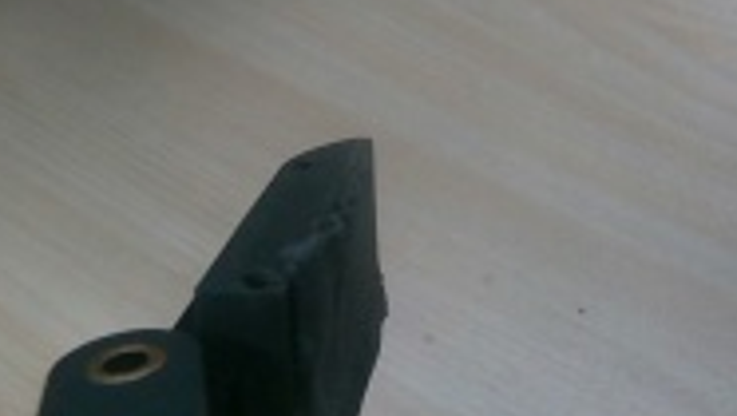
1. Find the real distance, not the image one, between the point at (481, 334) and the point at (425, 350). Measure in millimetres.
12mm
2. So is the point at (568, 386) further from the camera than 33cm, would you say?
no
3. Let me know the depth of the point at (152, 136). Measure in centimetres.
22.4cm
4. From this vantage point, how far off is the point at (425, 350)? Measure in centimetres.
18.3cm
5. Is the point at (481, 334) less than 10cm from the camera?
no
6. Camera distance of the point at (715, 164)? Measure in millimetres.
192mm
